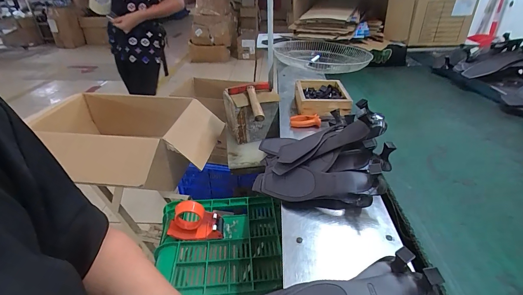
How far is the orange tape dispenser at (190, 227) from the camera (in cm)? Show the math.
Edges: (170, 221), (223, 221)
Physical span across the line of sight ~ 14.0 cm
Span in the image = 223 - 170 = 53 px
Focal length ~ 280 px
Distance from the camera = focal length * physical span / span in the image = 280 * 14.0 / 53 = 74.0 cm
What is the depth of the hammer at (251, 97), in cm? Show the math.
Edges: (227, 89), (269, 89)
Physical span across the line of sight ~ 12.7 cm
Span in the image = 269 - 227 = 42 px
Distance from the camera = focal length * physical span / span in the image = 280 * 12.7 / 42 = 84.7 cm
